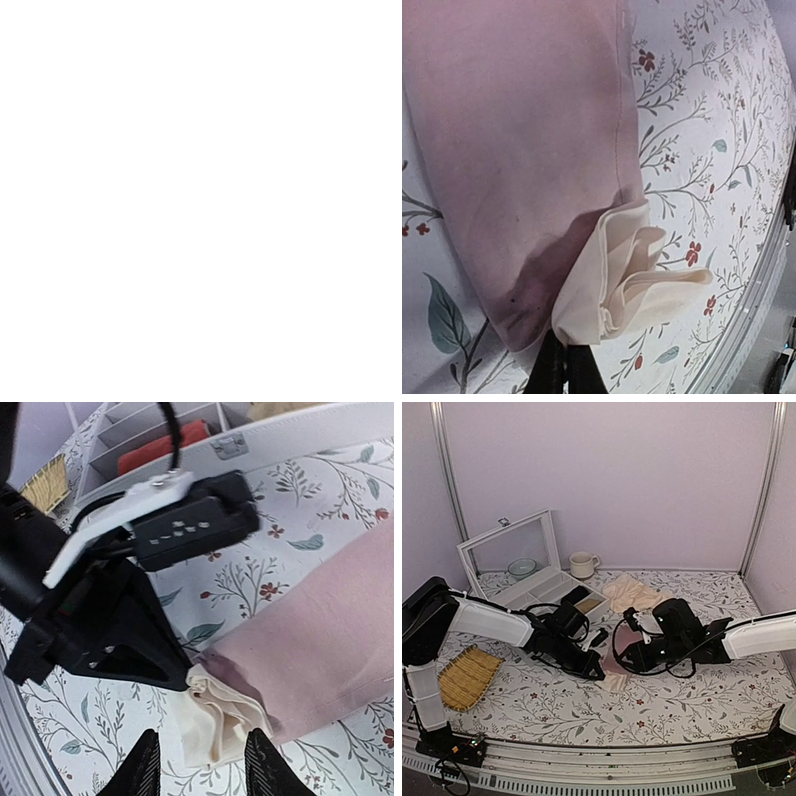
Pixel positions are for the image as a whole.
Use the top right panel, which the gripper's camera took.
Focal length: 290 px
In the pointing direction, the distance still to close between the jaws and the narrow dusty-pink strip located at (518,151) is 30 millimetres.
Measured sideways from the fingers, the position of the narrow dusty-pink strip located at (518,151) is 16 millimetres to the left.
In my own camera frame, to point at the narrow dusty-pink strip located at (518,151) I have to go up.
